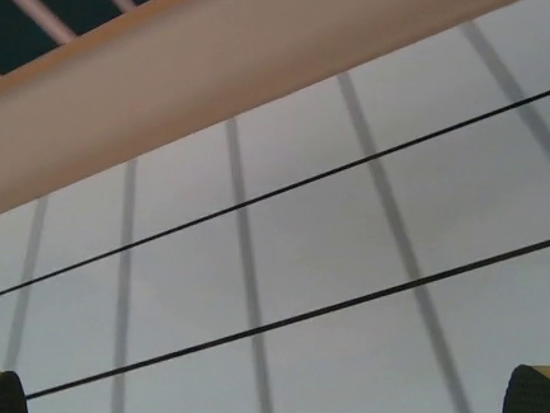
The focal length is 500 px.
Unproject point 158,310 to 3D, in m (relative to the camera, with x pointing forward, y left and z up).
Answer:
(0.344, 0.081, -0.072)

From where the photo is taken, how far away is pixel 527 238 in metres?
0.279

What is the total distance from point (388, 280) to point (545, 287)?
8.0cm

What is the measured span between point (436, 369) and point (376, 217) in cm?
10.0

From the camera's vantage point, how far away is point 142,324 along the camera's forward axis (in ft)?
1.119

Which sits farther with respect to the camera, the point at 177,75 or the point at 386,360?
the point at 177,75

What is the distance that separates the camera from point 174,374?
1.019 ft

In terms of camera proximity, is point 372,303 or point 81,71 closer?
point 372,303

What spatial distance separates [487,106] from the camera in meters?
0.339

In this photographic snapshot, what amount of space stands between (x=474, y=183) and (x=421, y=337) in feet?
0.337

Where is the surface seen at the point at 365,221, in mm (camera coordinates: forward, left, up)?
(323, -57, -10)

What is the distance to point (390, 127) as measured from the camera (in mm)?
360

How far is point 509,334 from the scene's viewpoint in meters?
0.255

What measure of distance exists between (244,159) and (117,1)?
0.148 m

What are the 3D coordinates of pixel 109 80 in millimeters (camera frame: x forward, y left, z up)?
(408, 136, 104)

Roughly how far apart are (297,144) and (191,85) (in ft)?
0.369

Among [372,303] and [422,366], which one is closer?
[422,366]

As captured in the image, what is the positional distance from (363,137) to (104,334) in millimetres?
231

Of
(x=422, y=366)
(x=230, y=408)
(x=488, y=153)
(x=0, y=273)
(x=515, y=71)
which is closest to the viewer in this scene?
(x=422, y=366)

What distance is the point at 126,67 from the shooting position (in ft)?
1.316

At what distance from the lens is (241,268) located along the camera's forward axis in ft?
1.108

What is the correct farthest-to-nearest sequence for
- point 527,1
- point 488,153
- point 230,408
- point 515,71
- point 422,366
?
point 527,1
point 515,71
point 488,153
point 230,408
point 422,366

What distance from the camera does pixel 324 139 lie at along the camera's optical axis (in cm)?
37.6
